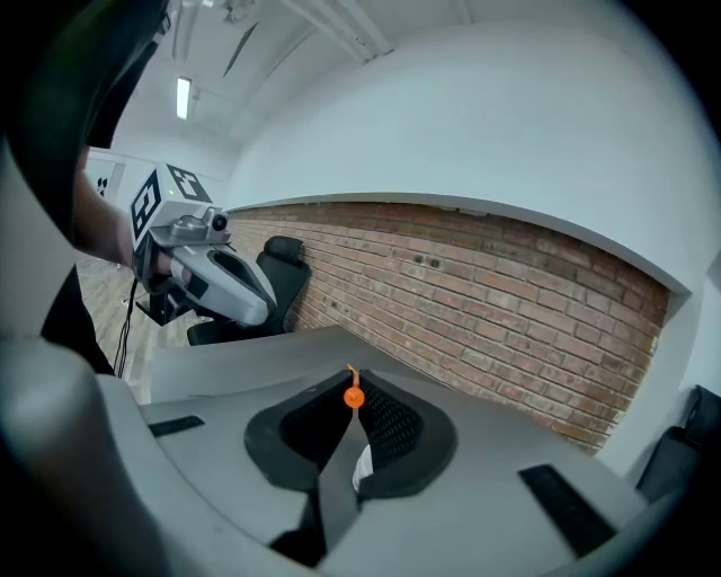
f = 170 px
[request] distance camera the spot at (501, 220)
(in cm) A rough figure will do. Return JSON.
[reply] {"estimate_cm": 50}
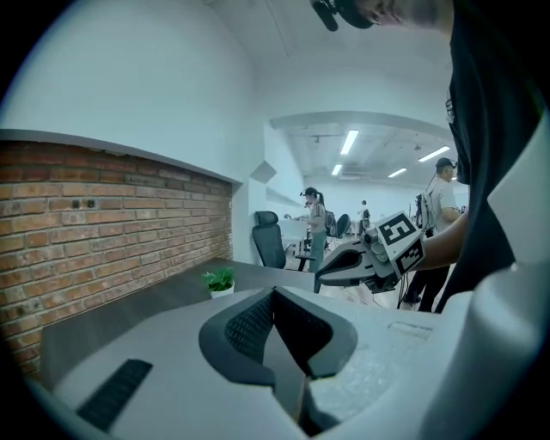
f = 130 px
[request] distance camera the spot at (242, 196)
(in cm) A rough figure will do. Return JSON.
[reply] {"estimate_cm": 120}
